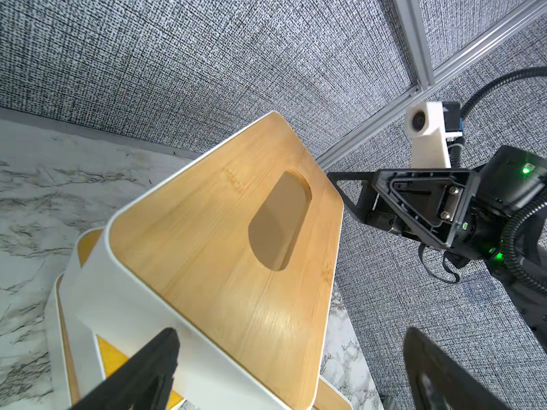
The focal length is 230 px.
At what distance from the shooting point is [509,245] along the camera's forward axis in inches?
8.12

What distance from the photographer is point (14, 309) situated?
25.4 centimetres

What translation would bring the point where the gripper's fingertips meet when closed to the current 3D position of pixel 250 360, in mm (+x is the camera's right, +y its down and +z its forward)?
(-15, 11, 4)

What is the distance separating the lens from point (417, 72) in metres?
0.538

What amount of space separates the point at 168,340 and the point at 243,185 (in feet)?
0.291

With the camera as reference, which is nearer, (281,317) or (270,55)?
(281,317)

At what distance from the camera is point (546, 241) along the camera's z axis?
0.468 metres

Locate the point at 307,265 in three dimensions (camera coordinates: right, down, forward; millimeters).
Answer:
(25, 41, 162)

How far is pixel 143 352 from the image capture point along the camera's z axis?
0.079 metres

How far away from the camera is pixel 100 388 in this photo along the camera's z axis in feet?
0.212

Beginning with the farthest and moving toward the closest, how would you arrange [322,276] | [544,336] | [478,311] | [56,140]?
[478,311] → [56,140] → [544,336] → [322,276]

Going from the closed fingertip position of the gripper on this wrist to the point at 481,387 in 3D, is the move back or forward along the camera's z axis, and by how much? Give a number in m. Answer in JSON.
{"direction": "back", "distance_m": 0.033}

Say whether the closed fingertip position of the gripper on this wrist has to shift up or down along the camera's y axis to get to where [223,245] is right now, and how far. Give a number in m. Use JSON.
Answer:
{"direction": "up", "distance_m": 0.033}

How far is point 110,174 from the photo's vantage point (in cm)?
37.9

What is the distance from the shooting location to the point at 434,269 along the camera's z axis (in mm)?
600

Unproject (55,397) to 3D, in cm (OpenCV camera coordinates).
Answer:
(-22.3, 18.5, 24.5)

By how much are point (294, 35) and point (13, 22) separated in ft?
1.180

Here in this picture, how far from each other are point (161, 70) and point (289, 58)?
0.731 ft

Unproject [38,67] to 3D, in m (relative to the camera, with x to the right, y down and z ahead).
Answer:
(-0.307, -0.169, 0.322)

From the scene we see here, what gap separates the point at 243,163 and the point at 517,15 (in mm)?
767

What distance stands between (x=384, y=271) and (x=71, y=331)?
27.94 inches

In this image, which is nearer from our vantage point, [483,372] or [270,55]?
[270,55]

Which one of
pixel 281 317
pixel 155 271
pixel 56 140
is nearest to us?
pixel 155 271

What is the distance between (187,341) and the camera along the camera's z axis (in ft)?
0.306

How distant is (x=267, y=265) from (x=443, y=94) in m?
0.733

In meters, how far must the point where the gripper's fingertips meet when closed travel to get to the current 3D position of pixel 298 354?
0.037

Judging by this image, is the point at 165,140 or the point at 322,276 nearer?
the point at 322,276
